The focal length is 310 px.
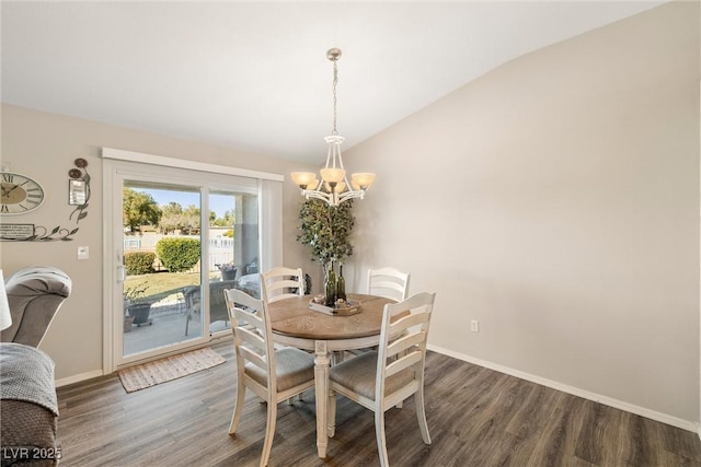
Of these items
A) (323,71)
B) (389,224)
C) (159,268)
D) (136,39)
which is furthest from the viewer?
(389,224)

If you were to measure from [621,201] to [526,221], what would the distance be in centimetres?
68

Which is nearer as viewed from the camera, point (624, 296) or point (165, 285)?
point (624, 296)

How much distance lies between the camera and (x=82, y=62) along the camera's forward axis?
2.18 meters

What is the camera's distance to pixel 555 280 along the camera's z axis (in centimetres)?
270

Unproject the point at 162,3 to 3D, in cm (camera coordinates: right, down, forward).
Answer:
(-116, -142, 189)

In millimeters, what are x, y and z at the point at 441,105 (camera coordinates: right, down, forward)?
(1029, -1443, 3453)

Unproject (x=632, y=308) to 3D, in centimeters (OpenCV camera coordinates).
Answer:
(217, 58, 236)

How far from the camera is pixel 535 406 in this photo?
7.93ft

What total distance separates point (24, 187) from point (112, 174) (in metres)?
0.59

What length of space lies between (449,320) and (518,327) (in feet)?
2.30

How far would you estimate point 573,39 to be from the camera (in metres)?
2.62

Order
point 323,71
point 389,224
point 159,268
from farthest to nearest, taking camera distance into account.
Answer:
point 389,224
point 159,268
point 323,71

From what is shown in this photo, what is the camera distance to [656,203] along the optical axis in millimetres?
2264

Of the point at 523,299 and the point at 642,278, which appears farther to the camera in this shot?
the point at 523,299

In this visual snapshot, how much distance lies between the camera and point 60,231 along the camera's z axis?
8.54ft

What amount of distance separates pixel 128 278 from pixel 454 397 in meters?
3.24

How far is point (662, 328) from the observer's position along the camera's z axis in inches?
88.7

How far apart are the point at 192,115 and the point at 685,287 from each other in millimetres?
4253

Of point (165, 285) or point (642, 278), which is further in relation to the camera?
point (165, 285)

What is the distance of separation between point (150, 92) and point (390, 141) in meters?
2.57

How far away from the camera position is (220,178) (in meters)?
3.61

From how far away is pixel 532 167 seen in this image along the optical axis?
2832 millimetres
